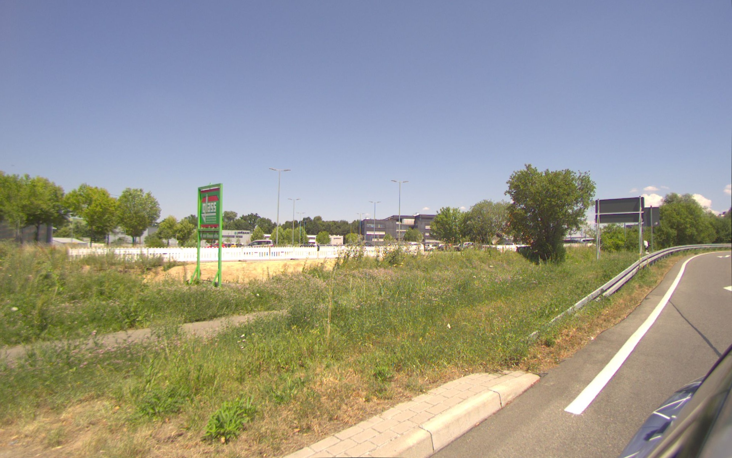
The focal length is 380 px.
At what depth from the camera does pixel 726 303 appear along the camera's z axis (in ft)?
27.5

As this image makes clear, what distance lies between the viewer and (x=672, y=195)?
70771mm

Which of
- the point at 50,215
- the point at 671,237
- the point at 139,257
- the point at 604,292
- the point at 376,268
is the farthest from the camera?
the point at 671,237

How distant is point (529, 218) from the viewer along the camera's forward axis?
30.6m

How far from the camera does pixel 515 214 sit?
31.5m

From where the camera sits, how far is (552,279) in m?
10.9

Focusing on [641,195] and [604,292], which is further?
[641,195]

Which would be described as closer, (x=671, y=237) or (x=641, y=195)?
(x=641, y=195)

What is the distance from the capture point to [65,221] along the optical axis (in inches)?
2319

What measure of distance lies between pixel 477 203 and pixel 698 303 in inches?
2285

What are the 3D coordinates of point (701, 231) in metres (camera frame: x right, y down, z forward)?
(57.97, 1.14, 64.50)

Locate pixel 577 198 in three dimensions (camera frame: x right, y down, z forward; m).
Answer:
(16.81, -1.97, 29.40)

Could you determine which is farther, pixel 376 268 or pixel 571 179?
pixel 571 179

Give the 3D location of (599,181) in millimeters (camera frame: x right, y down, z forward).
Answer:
(19128, -3350, 30412)

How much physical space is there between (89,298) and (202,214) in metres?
4.93

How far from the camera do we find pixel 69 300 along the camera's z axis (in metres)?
8.92

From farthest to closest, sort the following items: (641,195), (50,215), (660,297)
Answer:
(50,215) → (641,195) → (660,297)

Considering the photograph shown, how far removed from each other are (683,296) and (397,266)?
11.2m

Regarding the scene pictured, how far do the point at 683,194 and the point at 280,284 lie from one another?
3313 inches

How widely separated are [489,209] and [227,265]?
1894 inches

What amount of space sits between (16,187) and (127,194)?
25607 mm

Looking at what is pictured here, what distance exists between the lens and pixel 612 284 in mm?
8430

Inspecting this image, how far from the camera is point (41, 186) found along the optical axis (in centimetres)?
4450
